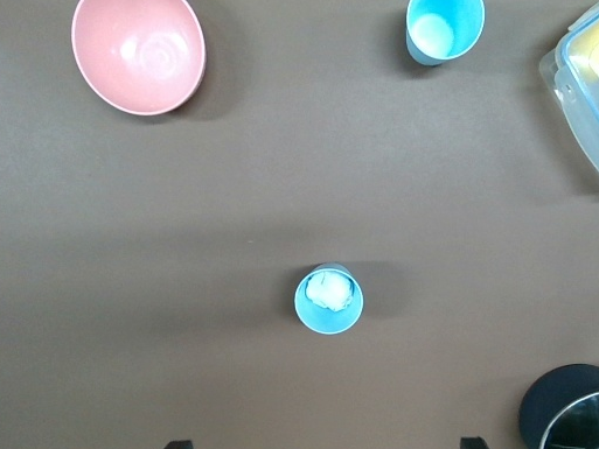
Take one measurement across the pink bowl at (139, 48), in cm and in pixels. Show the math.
Physical size ≈ 13.3 cm
Opposite edges: (76, 57), (204, 57)
Apparent size = 204 - 76 = 128 px
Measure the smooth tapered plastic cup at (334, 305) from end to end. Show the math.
Physical size ≈ 8.5 cm
Opposite edges: (305, 276), (353, 324)
Apparent size = √((353 - 305)² + (324 - 276)²) = 68 px
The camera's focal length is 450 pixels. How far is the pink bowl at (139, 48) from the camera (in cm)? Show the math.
Depth = focal length · physical size / apparent size = 450 · 13.3 / 128 = 46.8 cm
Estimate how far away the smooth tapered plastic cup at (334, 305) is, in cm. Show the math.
Depth = focal length · physical size / apparent size = 450 · 8.5 / 68 = 56.2 cm
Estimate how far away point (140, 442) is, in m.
0.639
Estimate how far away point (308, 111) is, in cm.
53.4
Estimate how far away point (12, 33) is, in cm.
50.9
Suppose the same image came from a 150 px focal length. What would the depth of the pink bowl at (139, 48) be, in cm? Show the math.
Depth = focal length · physical size / apparent size = 150 · 13.3 / 128 = 15.6 cm
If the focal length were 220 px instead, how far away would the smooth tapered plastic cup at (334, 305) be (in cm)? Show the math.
Depth = focal length · physical size / apparent size = 220 · 8.5 / 68 = 27.5 cm
